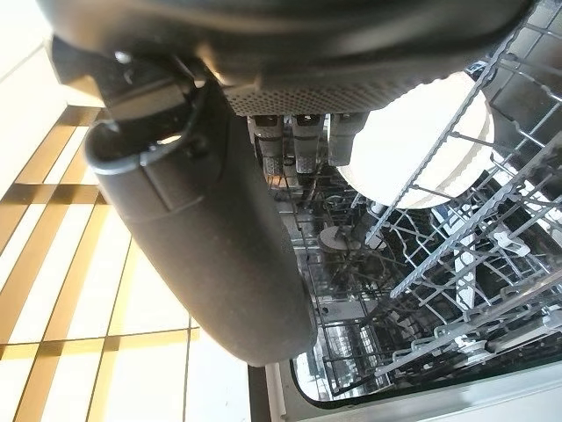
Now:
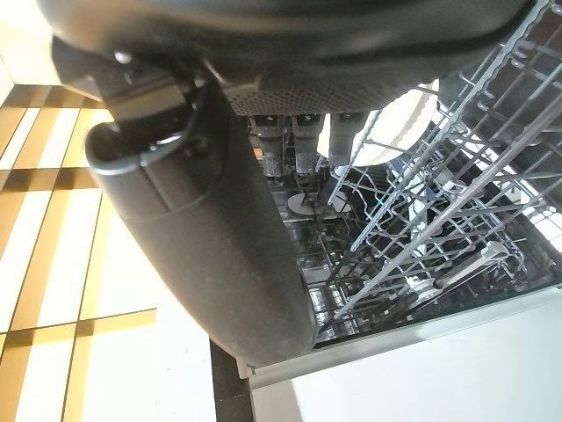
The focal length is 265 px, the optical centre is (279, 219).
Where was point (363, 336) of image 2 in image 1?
[403, 394]
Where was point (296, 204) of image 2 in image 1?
[329, 238]
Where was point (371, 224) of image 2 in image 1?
[416, 274]
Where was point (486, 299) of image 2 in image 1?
[538, 361]
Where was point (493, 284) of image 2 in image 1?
[545, 342]
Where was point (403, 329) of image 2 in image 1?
[447, 389]
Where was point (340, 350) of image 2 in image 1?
[379, 410]
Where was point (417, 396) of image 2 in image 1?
out of view
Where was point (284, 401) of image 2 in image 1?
out of view
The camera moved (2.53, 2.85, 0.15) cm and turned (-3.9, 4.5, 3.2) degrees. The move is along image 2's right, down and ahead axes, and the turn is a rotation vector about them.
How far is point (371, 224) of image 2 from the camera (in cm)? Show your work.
In image 1: (416, 274)
Lens distortion: small
Corrected for the turn = (416, 274) rotated by (3.9, -4.5, -3.2) degrees = (392, 247)
Parallax in y = 247 - 224 = 23 px
Pixels from centre = 247 - 219 = 28 px
Depth = (focal length · move down - pixels from centre · move ahead) / parallax = (265 · 2.85 - 28 · 0.15) / 23 = (755.25 - 4.2) / 23 = 751.05 / 23 = 32.7 cm
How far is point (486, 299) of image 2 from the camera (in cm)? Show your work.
In image 1: (538, 361)
Lens distortion: small
Corrected for the turn = (538, 361) rotated by (3.9, -4.5, -3.2) degrees = (499, 317)
Parallax in y = 317 - 299 = 18 px
Pixels from centre = 317 - 219 = 98 px
Depth = (focal length · move down - pixels from centre · move ahead) / parallax = (265 · 2.85 - 98 · 0.15) / 18 = (755.25 - 14.7) / 18 = 740.55 / 18 = 41.1 cm
